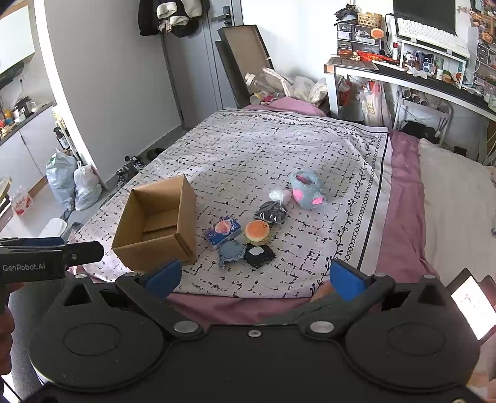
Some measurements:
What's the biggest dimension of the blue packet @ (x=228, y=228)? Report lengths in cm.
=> 7.2 cm
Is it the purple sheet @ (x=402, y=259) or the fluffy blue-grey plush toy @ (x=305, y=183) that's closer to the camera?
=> The purple sheet
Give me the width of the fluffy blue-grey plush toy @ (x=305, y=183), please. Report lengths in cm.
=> 6.6 cm
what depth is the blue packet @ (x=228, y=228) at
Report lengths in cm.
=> 47.5 cm
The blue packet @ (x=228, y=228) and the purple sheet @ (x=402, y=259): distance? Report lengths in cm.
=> 35.6 cm
